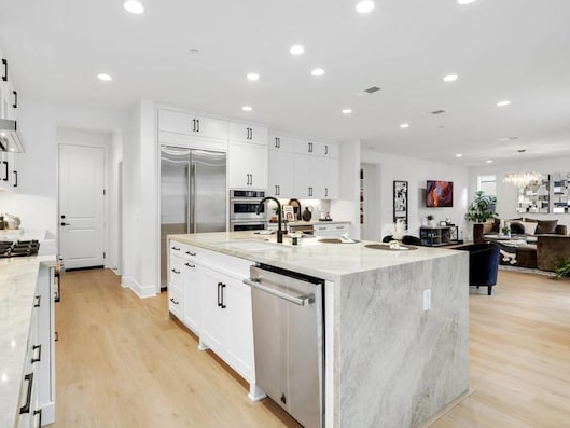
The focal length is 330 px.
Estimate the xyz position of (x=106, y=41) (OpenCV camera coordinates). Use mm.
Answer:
(-1564, -1506, 2800)

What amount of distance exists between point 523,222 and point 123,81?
1021cm

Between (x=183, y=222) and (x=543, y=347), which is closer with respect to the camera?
(x=543, y=347)

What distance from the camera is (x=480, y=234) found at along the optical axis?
9.59m

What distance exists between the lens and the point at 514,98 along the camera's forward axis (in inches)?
182

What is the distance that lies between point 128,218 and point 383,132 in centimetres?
483

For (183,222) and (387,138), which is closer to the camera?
(183,222)

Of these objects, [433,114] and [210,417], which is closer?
[210,417]

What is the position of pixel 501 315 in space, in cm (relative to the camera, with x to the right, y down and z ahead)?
(240, 113, 389)

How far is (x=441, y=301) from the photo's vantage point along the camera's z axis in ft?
6.69

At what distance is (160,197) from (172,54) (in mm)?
2042

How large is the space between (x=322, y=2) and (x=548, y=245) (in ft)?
19.6

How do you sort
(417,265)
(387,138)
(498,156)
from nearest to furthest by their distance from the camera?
(417,265)
(387,138)
(498,156)

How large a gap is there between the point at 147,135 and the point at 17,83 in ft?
4.92

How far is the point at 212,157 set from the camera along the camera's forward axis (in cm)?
503

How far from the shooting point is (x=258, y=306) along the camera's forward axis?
198cm

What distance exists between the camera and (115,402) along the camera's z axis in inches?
80.3

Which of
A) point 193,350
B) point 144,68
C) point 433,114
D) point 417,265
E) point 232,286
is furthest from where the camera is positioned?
point 433,114

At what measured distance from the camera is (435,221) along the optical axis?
413 inches

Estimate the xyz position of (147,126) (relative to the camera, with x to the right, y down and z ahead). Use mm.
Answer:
(-1862, -1176, 4365)

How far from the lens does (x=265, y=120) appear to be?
5.46 m

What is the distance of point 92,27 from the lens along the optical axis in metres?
2.58

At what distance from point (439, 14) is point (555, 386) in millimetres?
2767
